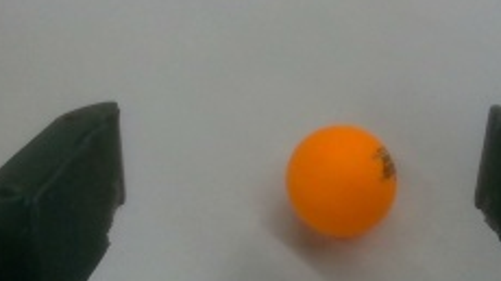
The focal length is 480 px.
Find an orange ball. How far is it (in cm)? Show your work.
Pixel: (343, 184)
Edge pixels: (341, 127), (341, 236)
Size in pixels = 236 - 127 = 109 px
Real size ≈ 3.8 cm
Distance from the camera = focal length · real size / size in pixels = 480 · 3.8 / 109 = 16.7 cm
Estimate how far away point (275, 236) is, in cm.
18.7
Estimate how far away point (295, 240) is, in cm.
18.6
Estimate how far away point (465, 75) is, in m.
0.230
